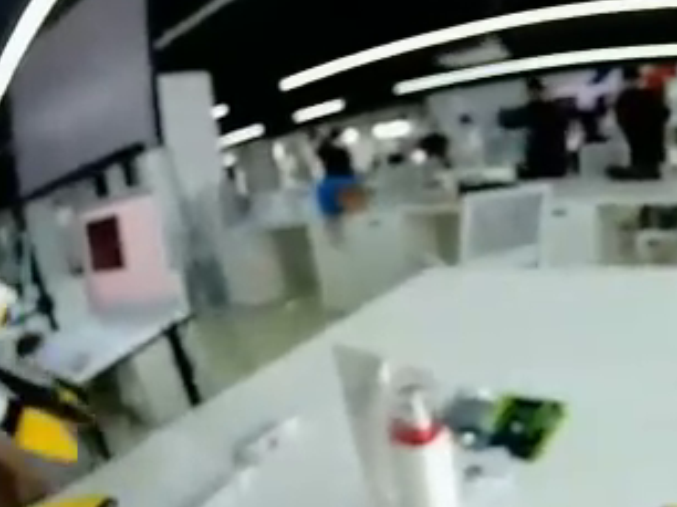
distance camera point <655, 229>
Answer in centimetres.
203.2 centimetres
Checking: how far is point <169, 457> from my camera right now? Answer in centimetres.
59.7 centimetres
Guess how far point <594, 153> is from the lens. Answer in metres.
3.216 metres
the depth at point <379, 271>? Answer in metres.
3.042 metres
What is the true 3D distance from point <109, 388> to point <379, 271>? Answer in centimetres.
179.6 centimetres
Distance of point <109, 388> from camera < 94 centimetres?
no
